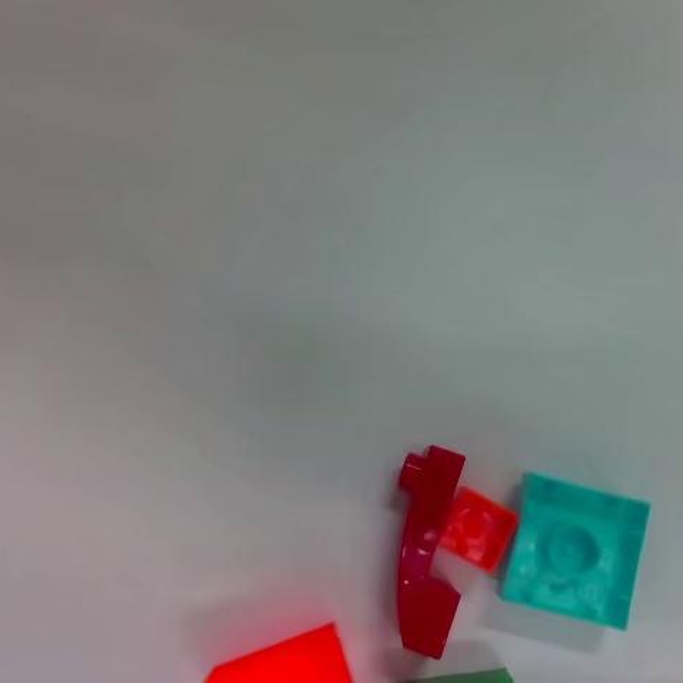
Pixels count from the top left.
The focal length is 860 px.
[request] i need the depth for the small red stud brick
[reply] around 21.3 cm
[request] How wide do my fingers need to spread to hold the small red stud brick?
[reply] around 1.6 cm
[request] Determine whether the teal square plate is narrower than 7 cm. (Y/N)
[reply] Y
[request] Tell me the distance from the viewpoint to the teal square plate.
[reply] around 21.7 cm
